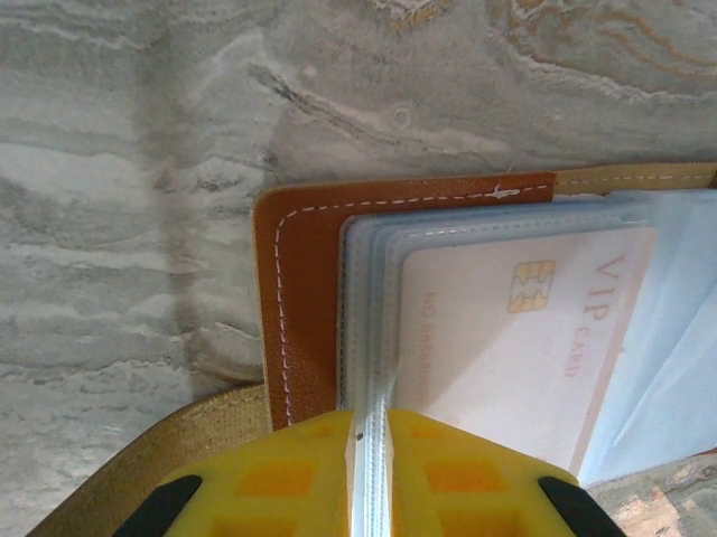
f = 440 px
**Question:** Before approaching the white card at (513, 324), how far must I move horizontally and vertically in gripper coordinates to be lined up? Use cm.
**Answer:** 2.9 centimeters right / 2.3 centimeters up

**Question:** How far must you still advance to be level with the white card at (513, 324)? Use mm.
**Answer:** 8 millimeters

